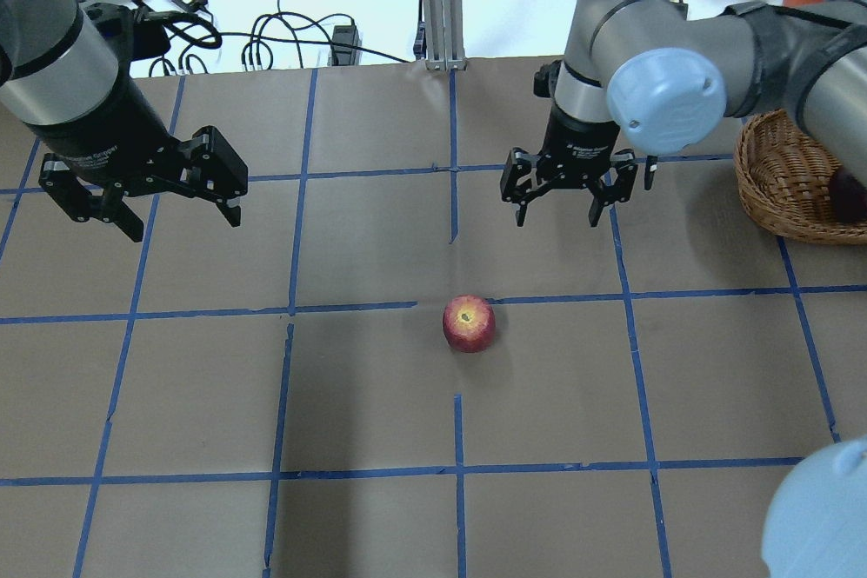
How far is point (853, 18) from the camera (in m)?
0.443
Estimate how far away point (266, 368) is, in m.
0.860
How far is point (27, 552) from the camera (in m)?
0.770
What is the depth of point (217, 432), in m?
0.826
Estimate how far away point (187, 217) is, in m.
0.974
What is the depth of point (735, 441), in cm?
78.0
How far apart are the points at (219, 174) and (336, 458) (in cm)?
43.9
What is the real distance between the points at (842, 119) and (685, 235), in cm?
51.1
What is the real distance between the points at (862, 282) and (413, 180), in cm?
67.5
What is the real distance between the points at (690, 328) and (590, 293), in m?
0.144
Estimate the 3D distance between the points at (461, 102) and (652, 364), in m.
0.540
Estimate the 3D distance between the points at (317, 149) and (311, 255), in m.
0.203
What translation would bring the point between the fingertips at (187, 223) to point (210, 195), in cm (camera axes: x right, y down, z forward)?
4.0, -1.6, -5.1
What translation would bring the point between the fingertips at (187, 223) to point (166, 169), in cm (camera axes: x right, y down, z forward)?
1.9, -3.1, -8.3
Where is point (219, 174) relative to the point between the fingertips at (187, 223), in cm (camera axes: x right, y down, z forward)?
5.6, -2.9, -7.3
